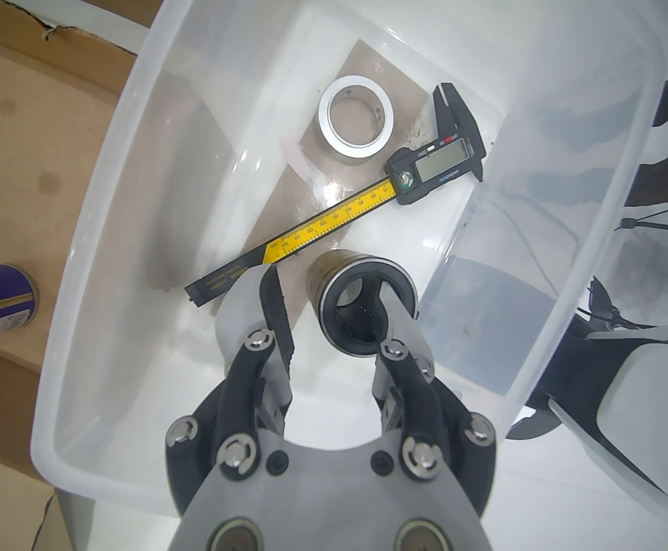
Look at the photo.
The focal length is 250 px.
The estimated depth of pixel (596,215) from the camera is 10.9 cm.
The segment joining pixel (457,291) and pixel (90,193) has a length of 20.2 cm.
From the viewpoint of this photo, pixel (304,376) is 20.1 cm away.
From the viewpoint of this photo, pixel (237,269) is 16.7 cm away.
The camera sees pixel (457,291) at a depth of 18.0 cm.
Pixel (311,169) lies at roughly 17.1 cm from the camera.
